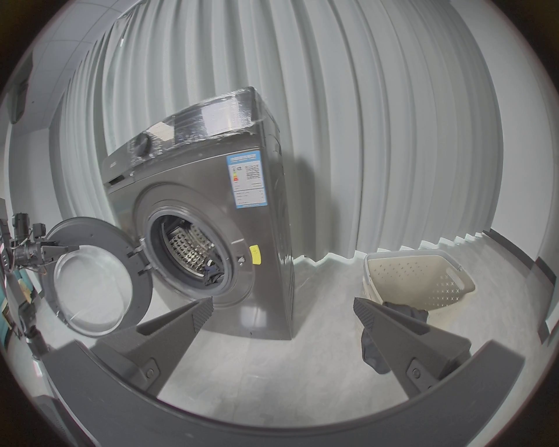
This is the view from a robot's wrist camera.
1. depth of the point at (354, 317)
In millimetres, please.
~610 millimetres
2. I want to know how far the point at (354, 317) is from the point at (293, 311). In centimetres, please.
~30.1 centimetres
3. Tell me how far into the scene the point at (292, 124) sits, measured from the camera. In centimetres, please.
~75.2 centimetres
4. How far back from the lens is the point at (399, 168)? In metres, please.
~0.754 metres
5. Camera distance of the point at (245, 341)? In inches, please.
~22.3 inches
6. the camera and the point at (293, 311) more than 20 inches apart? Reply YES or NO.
YES
